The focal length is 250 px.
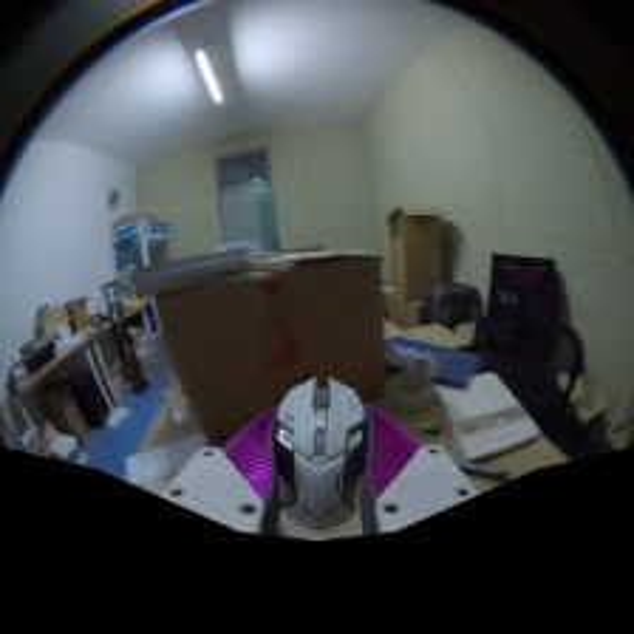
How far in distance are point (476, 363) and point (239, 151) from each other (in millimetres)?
4046

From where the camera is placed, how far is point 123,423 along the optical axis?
1.375m

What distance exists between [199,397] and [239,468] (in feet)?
1.234

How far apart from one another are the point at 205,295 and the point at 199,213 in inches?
145.36

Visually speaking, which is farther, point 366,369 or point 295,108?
point 295,108

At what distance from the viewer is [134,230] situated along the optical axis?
7.974 feet

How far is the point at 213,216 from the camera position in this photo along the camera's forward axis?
3.328m

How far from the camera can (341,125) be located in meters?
3.096

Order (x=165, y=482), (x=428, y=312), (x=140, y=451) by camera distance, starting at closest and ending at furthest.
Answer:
(x=165, y=482) → (x=140, y=451) → (x=428, y=312)

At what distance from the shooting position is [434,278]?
203.1cm

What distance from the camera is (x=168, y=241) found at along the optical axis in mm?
3160

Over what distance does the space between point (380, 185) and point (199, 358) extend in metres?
3.580

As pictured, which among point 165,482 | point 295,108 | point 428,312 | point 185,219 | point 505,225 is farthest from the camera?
point 185,219

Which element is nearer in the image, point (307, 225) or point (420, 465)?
point (420, 465)

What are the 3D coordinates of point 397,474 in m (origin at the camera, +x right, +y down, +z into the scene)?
(0.033, 0.064, 0.082)

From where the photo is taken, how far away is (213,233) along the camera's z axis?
11.143ft

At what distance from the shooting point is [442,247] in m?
2.114

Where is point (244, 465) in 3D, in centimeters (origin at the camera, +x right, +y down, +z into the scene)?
(-3.1, 6.4, 8.9)

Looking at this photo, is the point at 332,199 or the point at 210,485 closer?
the point at 210,485

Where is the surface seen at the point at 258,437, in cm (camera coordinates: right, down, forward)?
(-2.9, 6.1, 11.2)

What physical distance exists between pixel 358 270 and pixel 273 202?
342.9cm

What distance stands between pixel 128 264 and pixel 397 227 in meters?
3.314

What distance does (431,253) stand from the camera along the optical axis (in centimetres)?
196.2
